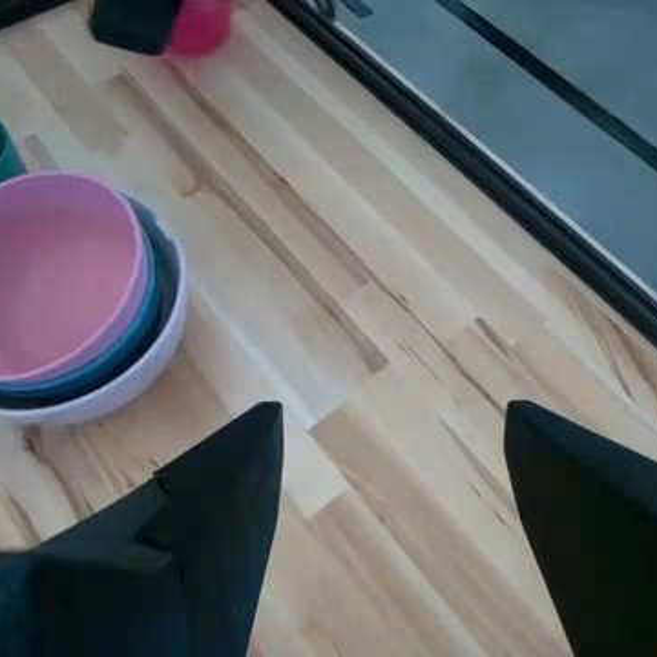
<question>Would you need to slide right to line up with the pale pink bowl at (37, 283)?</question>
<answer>no</answer>
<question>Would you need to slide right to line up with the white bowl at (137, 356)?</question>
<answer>no</answer>
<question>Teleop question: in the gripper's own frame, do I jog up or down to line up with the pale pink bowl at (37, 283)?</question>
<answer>down</answer>
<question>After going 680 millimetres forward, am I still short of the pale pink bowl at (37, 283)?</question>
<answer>no</answer>
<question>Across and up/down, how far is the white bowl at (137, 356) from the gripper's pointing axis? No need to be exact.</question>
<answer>0.15 metres left, 0.10 metres down</answer>
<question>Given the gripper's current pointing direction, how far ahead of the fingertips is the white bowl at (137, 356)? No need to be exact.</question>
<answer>0.26 metres</answer>
